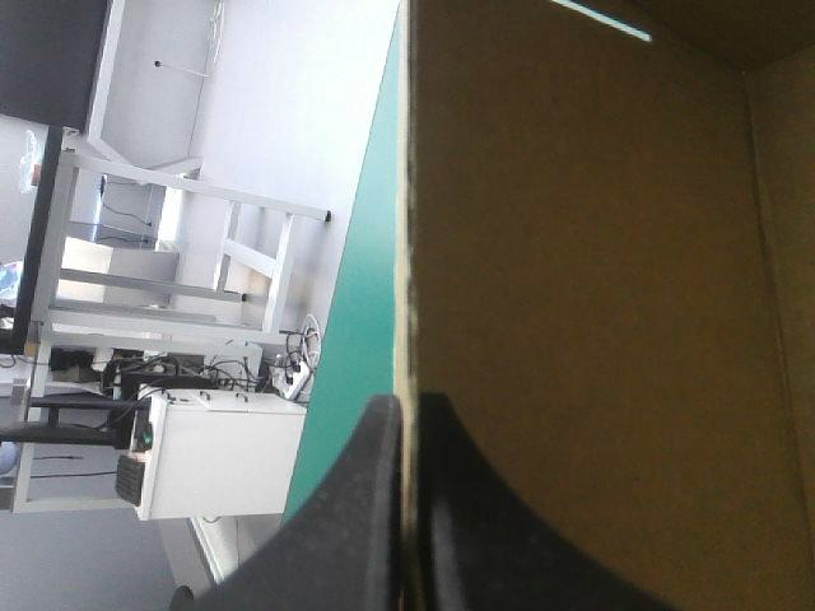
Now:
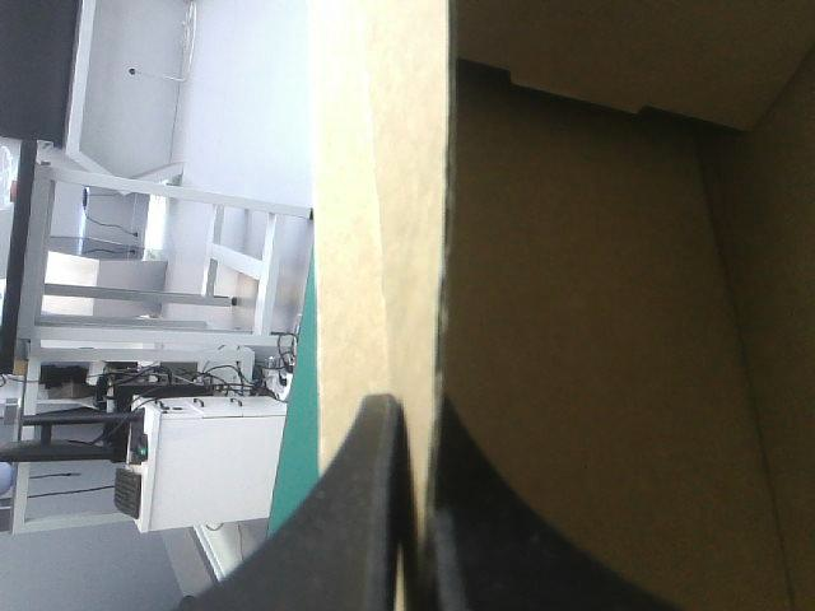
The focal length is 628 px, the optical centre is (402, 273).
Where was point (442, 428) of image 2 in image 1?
on the gripper
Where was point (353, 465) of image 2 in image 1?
on the gripper
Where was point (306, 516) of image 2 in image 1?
on the gripper
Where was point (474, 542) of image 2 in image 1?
on the gripper
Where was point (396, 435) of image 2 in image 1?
on the gripper
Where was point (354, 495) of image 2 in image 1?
on the gripper
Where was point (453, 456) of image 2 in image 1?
on the gripper
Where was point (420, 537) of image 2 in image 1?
on the gripper
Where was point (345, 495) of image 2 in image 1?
on the gripper
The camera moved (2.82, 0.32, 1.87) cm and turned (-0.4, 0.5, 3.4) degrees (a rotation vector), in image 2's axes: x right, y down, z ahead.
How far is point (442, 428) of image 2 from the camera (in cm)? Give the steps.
Match in image 1: it moves with the camera, so can't triangulate
Depth ≈ 9.9 cm
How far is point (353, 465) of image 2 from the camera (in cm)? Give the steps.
Match in image 1: it moves with the camera, so can't triangulate
Depth ≈ 9.0 cm
